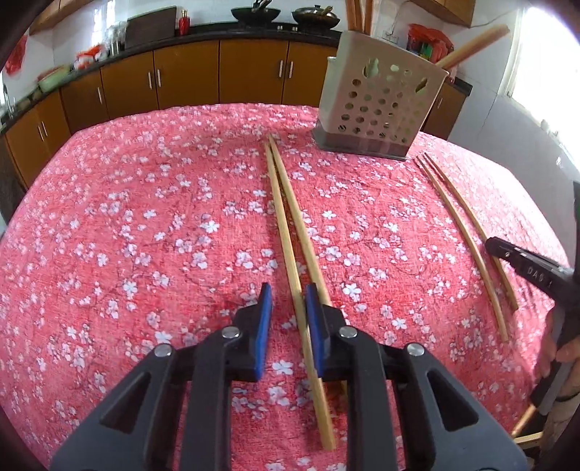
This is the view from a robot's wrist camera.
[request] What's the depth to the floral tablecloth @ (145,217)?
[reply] Roughly 15.5 centimeters
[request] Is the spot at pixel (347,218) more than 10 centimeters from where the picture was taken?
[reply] Yep
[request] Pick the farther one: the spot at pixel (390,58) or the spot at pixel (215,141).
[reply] The spot at pixel (215,141)
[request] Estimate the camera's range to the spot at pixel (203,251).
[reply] Roughly 14.5 centimeters
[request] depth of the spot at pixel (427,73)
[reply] Roughly 16.1 centimeters
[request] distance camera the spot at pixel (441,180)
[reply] Roughly 26.1 centimeters
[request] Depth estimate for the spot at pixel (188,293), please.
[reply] Roughly 12.5 centimeters
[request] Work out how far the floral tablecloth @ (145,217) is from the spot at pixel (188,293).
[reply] Roughly 8.1 centimeters
